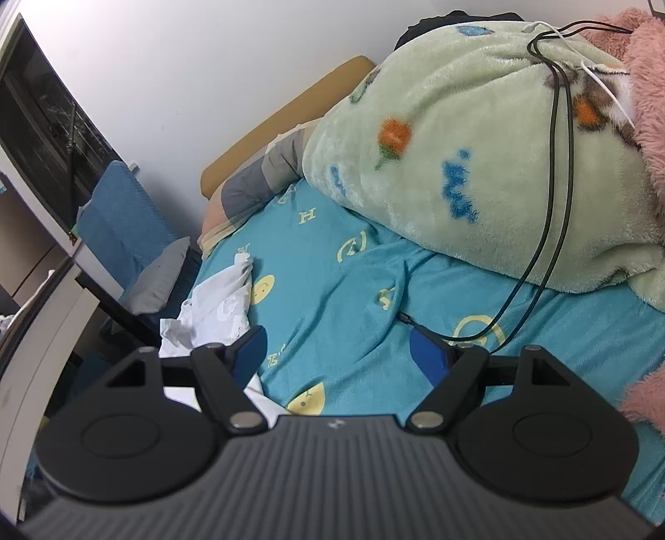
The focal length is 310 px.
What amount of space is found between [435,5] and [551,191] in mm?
1047

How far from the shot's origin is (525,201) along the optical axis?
200 mm

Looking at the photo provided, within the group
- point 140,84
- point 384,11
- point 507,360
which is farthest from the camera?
point 140,84

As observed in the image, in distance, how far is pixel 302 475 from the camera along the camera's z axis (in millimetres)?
43

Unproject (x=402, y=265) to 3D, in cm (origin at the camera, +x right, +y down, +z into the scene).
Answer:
(7.8, 0.5, 37.4)

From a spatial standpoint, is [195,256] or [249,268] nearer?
[249,268]

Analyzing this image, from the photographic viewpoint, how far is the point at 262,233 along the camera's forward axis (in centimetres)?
70.3

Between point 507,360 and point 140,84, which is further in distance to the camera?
point 140,84

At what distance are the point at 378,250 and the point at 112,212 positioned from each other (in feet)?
4.456

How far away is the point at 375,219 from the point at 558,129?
0.880 feet

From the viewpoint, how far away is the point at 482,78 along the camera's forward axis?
0.210 m

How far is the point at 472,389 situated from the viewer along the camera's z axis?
7.0 cm

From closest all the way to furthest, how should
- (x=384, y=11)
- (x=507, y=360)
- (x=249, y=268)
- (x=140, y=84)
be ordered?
(x=507, y=360) < (x=249, y=268) < (x=384, y=11) < (x=140, y=84)

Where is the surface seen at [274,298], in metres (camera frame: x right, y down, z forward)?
(-0.102, 0.060, 0.480)

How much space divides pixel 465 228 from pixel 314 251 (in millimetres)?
296

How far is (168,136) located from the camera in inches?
44.10

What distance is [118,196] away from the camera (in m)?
1.102

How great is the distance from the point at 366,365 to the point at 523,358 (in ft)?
0.784

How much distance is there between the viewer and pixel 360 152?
0.352 m

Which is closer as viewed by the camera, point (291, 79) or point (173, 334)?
point (173, 334)

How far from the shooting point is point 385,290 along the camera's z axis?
1.201ft

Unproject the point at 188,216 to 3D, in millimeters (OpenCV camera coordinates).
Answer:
(-723, -215, 1360)

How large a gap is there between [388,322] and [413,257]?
0.302 feet
